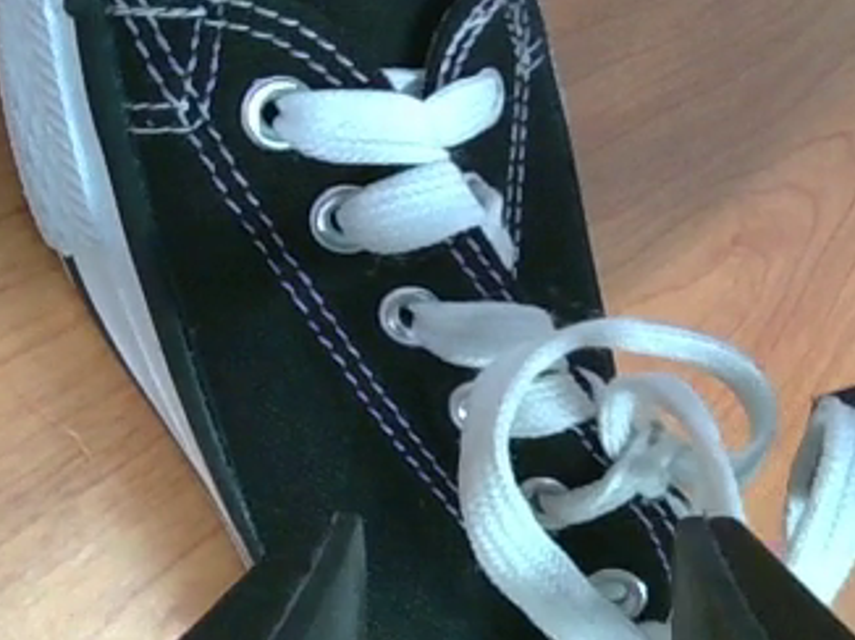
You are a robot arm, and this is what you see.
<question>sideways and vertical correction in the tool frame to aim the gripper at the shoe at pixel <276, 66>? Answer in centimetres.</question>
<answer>Left 3.1 centimetres and up 3.3 centimetres</answer>
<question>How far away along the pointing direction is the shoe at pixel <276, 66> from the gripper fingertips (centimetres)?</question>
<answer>5.4 centimetres</answer>
